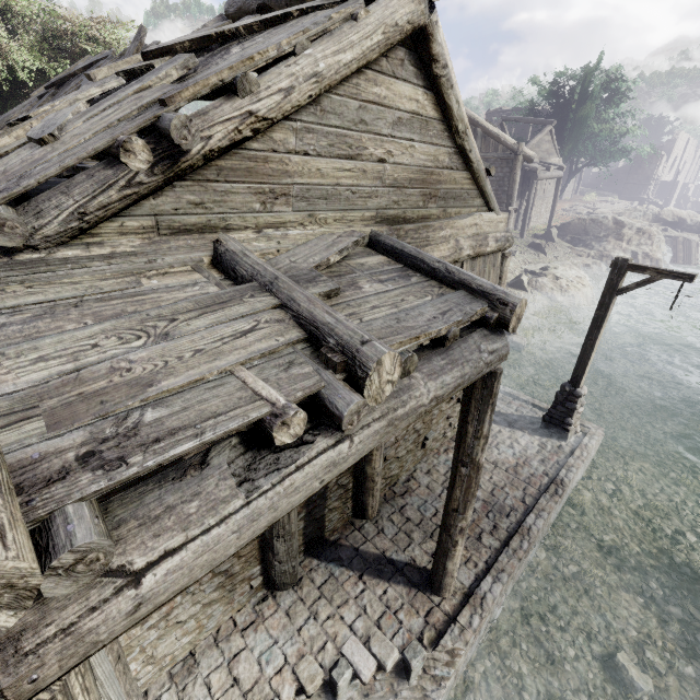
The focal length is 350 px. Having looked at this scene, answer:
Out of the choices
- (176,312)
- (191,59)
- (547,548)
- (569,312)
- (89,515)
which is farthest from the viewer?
(569,312)

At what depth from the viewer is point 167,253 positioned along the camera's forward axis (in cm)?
325

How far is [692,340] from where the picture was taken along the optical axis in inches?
703

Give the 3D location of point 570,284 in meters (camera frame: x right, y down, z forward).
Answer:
(13.35, -3.94, 21.20)

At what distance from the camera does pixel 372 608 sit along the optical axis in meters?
5.94

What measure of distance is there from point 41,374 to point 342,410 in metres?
1.75

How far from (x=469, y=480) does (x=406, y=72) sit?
5375 millimetres

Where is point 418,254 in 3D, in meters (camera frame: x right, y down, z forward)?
(0.89, -1.25, 4.57)

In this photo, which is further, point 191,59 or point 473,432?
point 473,432

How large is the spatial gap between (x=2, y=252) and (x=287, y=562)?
219 inches

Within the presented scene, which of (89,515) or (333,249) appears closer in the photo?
(89,515)

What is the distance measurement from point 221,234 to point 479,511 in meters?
7.64

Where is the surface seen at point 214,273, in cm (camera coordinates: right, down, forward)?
(-131, -73, 338)

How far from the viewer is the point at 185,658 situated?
5.21 metres

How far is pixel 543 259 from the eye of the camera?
25094 mm

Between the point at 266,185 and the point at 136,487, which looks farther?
the point at 266,185

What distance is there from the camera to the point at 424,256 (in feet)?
14.9

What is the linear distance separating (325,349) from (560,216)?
147ft

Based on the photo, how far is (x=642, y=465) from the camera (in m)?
10.4

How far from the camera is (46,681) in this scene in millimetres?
1426

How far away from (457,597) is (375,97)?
7784mm

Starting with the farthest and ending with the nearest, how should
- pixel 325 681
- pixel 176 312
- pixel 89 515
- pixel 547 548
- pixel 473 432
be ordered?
pixel 547 548 → pixel 325 681 → pixel 473 432 → pixel 176 312 → pixel 89 515

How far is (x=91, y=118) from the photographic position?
314cm
